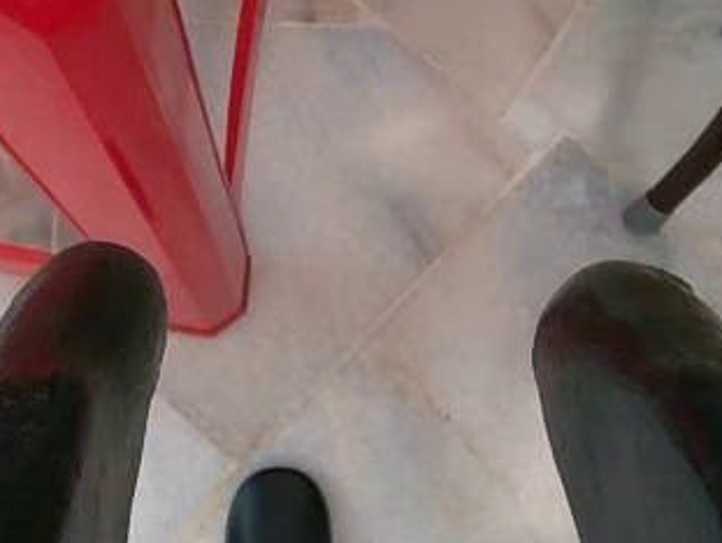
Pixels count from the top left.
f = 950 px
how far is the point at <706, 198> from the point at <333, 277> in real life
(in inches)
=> 11.2 inches
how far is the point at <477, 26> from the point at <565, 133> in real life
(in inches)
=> 4.1 inches
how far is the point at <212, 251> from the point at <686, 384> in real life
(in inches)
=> 17.4 inches
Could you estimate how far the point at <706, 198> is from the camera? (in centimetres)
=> 72.1 centimetres
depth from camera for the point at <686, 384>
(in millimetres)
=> 78 millimetres
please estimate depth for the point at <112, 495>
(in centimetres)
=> 7.7 centimetres
